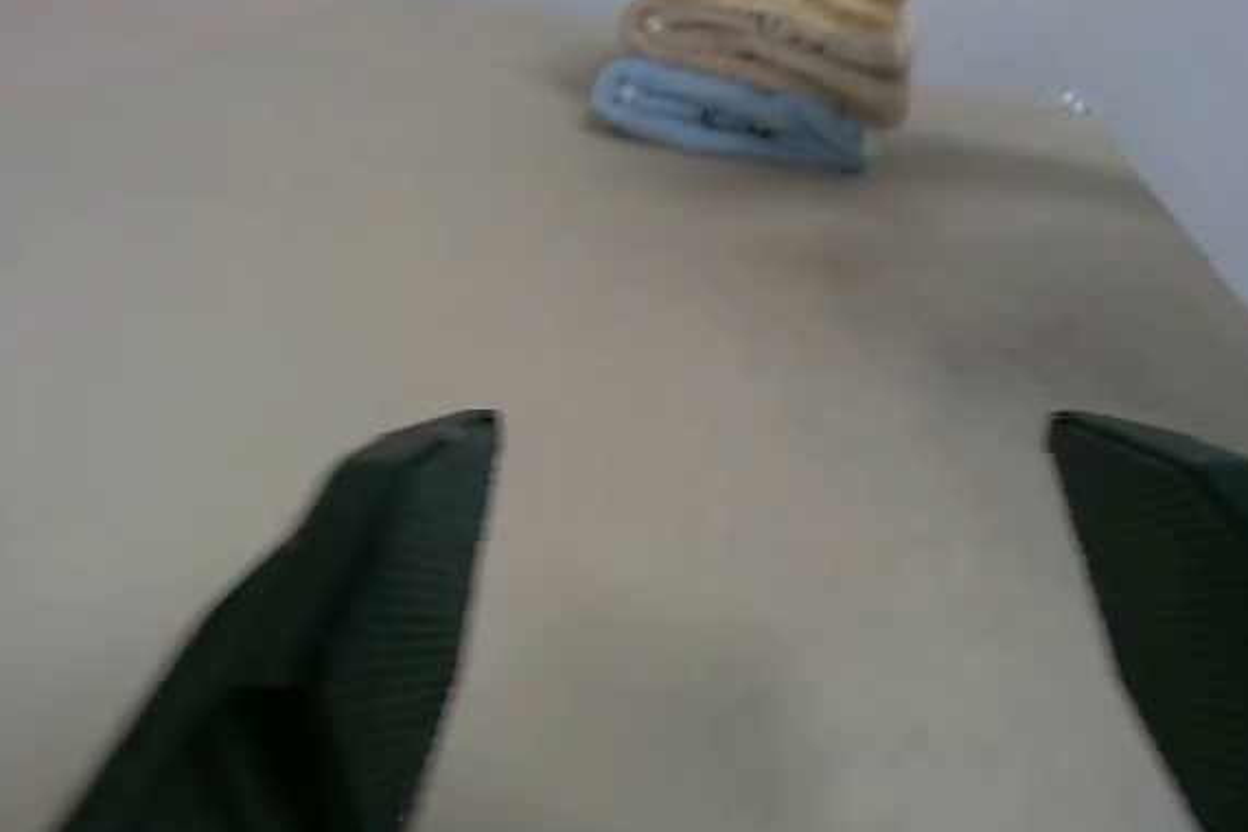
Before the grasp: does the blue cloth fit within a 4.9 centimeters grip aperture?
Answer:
Yes.
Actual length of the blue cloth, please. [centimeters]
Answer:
It measures roughly 14.1 centimeters.
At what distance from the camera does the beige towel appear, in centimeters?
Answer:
It's about 41.7 centimeters away.
